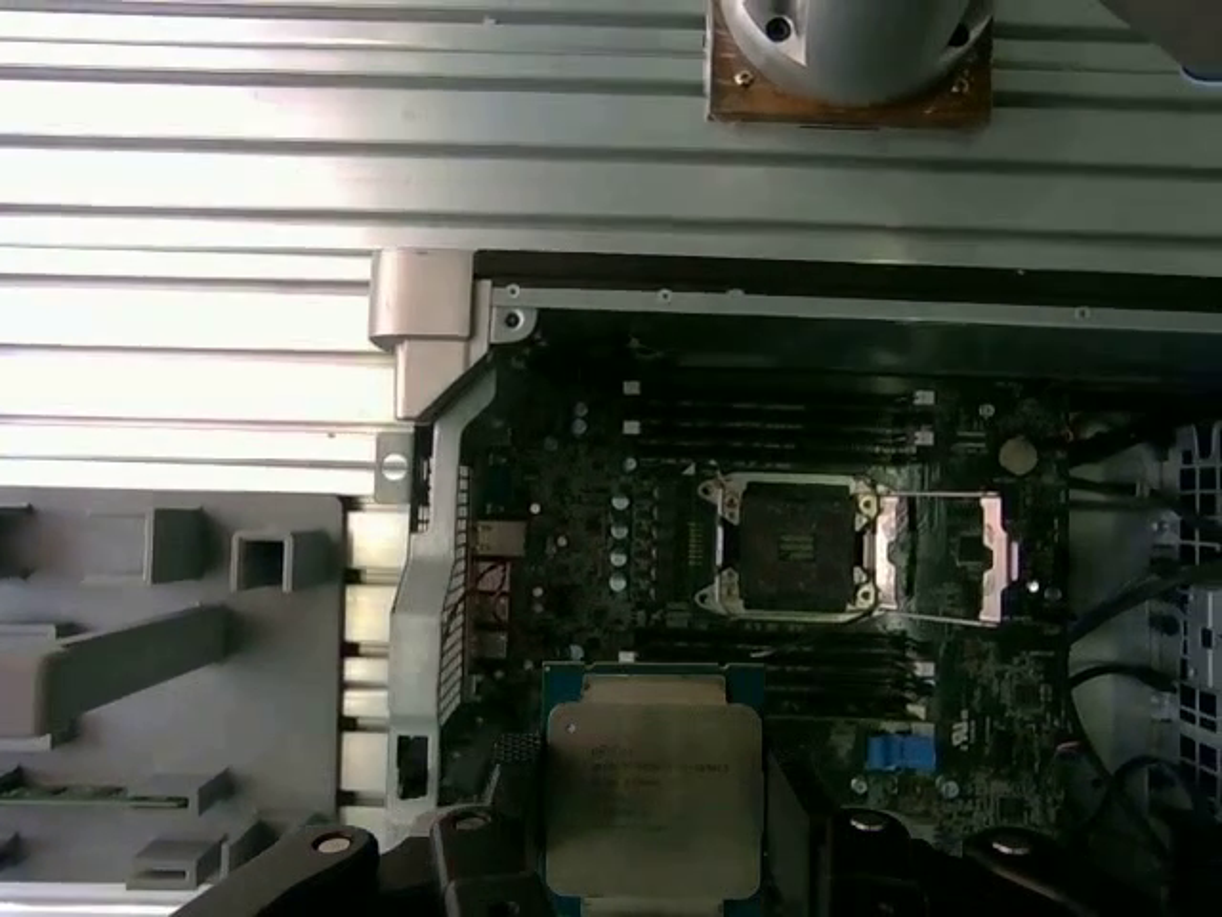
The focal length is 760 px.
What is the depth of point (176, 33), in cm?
43.1
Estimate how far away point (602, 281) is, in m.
0.25
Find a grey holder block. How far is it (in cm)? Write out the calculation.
Position in the image: (291, 562)
Opposite edges: (231, 560), (335, 560)
Apparent span = 335 - 231 = 104 px
Real span: about 5.4 cm
Depth = focal length * real span / apparent span = 760 * 5.4 / 104 = 39.5 cm
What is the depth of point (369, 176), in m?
0.43
